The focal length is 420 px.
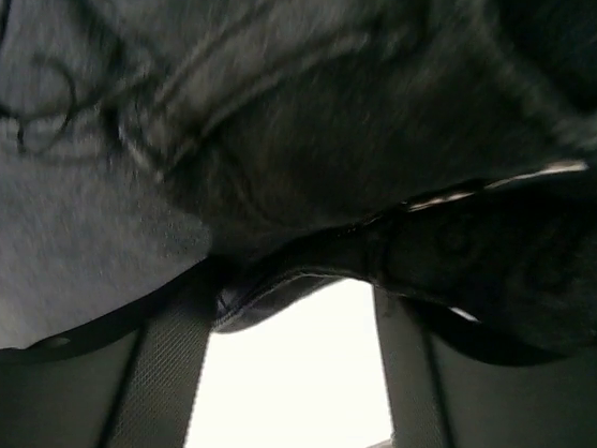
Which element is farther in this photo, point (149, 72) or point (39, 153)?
point (39, 153)

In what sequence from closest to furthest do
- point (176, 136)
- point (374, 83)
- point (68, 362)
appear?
point (68, 362)
point (374, 83)
point (176, 136)

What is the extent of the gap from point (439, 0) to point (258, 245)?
86 millimetres

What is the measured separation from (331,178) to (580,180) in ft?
0.190

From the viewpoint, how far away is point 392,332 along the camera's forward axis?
11.0 centimetres

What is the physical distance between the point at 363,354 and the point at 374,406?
0.063 meters

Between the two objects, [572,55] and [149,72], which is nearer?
[572,55]

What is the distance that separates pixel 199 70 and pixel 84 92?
36 mm

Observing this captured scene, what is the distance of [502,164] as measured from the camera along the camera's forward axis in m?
0.094

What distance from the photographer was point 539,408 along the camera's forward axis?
46 millimetres

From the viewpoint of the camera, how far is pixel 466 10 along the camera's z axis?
0.079 m

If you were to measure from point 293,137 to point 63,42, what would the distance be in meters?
0.063

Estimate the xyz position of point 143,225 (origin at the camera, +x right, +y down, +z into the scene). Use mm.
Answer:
(-51, 1, 140)

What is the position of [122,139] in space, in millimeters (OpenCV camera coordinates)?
(-50, -24, 122)

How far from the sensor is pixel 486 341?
78 millimetres

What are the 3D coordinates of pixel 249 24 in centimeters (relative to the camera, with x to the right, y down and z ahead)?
(-1.1, -4.5, 9.3)

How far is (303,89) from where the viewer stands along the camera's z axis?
99mm

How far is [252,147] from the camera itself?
114 mm

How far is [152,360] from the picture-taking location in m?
0.089

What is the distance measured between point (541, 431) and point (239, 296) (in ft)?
0.376

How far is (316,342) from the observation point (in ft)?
0.668

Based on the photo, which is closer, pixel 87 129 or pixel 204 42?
pixel 204 42

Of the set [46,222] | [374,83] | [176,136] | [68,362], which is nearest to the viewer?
[68,362]
